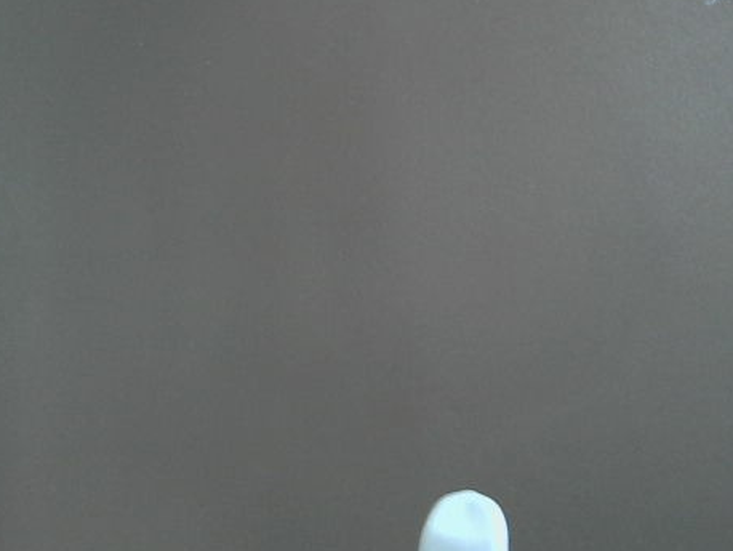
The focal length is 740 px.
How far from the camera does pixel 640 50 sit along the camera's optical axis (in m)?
0.267

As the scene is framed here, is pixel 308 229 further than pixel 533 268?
Yes

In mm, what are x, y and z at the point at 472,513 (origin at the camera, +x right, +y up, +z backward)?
(21, -47, -144)

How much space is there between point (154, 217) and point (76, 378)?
0.070m

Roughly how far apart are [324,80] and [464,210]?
83 millimetres

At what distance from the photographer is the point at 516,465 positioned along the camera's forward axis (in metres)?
0.231

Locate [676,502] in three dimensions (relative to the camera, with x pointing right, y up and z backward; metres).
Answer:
(0.092, -0.068, -0.215)

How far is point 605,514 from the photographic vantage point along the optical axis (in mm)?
220

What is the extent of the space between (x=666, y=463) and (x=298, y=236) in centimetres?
15.0

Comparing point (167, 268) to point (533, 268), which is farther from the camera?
point (167, 268)

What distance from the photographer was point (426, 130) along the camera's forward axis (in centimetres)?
28.0

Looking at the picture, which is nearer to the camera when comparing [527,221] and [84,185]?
[527,221]

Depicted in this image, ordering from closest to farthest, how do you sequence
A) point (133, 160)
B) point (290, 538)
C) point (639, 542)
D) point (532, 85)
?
1. point (639, 542)
2. point (290, 538)
3. point (532, 85)
4. point (133, 160)

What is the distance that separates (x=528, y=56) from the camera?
27.8cm

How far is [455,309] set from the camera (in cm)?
25.4

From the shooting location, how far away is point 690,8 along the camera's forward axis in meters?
0.266

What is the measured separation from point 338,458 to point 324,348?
0.129 ft

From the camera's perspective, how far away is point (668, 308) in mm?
234

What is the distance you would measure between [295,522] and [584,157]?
160mm

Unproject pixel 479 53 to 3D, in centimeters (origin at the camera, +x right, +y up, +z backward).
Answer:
(4.3, 8.4, -28.4)

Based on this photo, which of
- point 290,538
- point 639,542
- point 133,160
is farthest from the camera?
point 133,160

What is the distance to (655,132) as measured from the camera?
0.836 feet

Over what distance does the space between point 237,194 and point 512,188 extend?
4.21 inches
